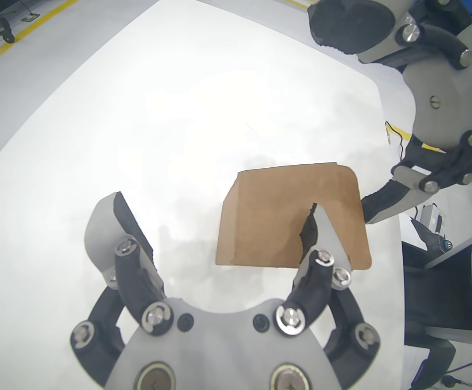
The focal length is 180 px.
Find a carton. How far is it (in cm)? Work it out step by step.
Location: (272, 207)
Edge pixels: (293, 267), (296, 165)
Apparent size = sqrt((296 - 293)^2 + (267 - 165)^2) = 102 px
True size ≈ 8.2 cm
Depth = focal length * true size / apparent size = 180 * 8.2 / 102 = 14.5 cm
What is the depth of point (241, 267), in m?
0.210
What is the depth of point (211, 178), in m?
0.243
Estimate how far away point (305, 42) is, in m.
1.605
